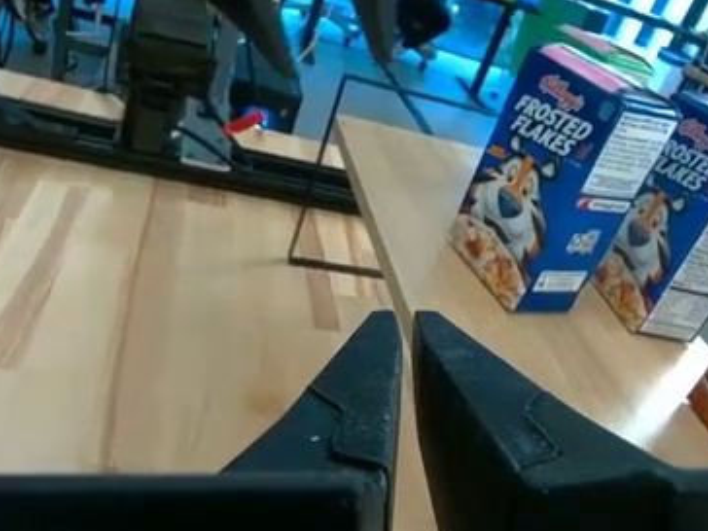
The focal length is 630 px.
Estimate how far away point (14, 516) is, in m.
0.034
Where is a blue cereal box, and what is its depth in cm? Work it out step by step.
Location: (584, 125)
Endpoints: (491, 291), (611, 73)
Apparent span = √((611 − 491)² + (291 − 73)²) = 249 px
True span ≈ 12.5 cm
Distance = focal length × true span ÷ apparent span = 630 × 12.5 ÷ 249 = 31.6 cm
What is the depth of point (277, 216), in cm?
64.7
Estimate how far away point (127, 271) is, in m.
0.496
